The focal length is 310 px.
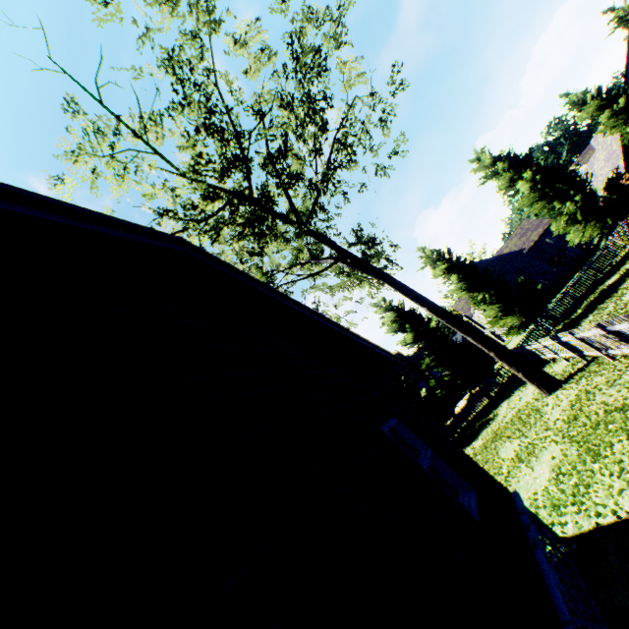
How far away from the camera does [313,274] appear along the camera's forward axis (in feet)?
55.9

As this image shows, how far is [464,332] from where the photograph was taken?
14.3 meters

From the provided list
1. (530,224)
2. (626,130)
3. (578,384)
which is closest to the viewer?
(578,384)

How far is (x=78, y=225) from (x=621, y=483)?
8887 mm

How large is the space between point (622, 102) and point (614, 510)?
1286 inches

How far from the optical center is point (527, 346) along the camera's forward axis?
1770 centimetres

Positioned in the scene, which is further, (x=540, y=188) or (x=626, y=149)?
(x=626, y=149)

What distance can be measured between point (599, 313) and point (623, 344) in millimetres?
9521

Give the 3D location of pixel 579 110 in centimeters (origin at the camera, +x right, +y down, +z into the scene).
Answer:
(2269, -1747, 2694)

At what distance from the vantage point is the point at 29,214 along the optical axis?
212cm

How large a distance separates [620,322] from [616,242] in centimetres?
2079

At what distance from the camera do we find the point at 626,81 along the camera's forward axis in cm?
605

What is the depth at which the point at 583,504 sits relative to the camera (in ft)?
20.0

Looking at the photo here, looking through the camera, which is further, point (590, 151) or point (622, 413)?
point (590, 151)

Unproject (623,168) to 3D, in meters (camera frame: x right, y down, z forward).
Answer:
(34.98, -16.52, 35.59)

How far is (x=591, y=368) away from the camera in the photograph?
10.9 m

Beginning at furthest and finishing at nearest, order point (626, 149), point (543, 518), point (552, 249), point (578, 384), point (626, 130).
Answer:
point (552, 249)
point (626, 149)
point (626, 130)
point (578, 384)
point (543, 518)

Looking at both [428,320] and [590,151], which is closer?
[428,320]

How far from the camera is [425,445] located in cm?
525

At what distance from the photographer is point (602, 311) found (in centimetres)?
1534

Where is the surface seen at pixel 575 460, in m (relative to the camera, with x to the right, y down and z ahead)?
(6.21, 3.47, 7.48)

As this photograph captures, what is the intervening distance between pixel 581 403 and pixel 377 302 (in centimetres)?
1980

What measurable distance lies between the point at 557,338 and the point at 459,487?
1012 cm
